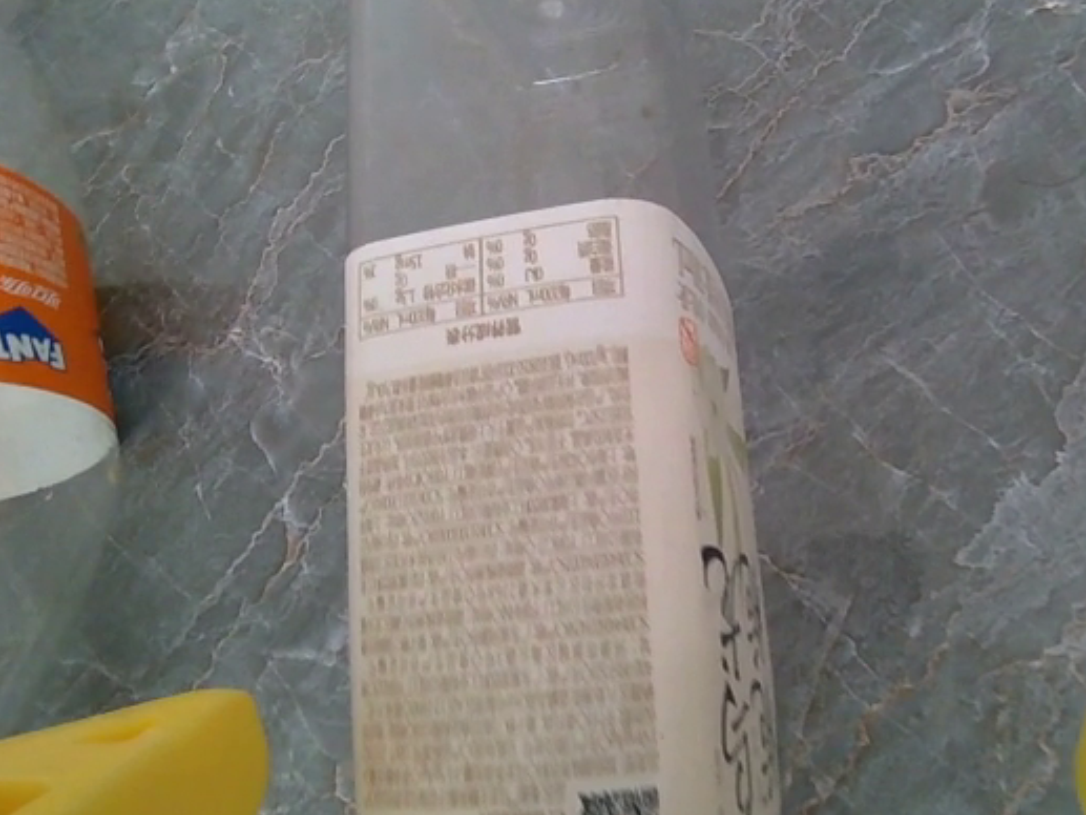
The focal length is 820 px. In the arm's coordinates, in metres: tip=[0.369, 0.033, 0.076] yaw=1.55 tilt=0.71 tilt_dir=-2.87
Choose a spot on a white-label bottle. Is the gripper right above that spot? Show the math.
White-label bottle: pixel (545, 616)
Where the gripper would land: (671, 730)
Gap right in the image ≈ -0.012 m
Gap up in the image ≈ 0.013 m
Image right, in the arm's axes = (cos(yaw), sin(yaw)) = (cos(1.55), sin(1.55)) = (0.021, 1.000)
Image up, in the arm's axes = (-sin(yaw), cos(yaw)) = (-1.000, 0.021)
Move = gap right × image right + gap up × image up = -0.012 × (0.021, 1.000) + 0.013 × (-1.000, 0.021) = (-0.013, -0.012) m
Goal = tip + move = (0.369, 0.033) + (-0.013, -0.012) = (0.356, 0.021) m
Length of the move = √((-0.013)² + (-0.012)²) = 0.018 m
Lined up (within 0.02 m)? 0.018 < 0.02, so yes
